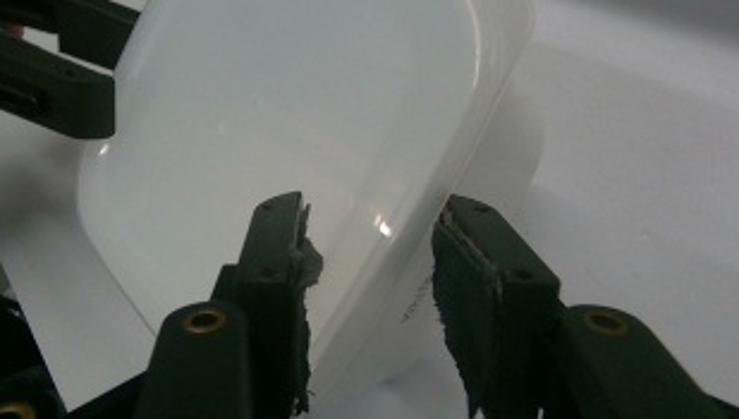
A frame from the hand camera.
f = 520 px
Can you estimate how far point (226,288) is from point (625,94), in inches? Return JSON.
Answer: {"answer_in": 6.3}
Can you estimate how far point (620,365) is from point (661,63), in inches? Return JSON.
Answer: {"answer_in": 6.2}
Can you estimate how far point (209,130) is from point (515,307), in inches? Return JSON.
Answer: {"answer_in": 4.6}
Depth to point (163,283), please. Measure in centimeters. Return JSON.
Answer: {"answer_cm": 15.7}
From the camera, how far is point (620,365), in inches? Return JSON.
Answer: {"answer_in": 2.5}
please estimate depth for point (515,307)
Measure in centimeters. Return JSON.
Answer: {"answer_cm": 7.4}
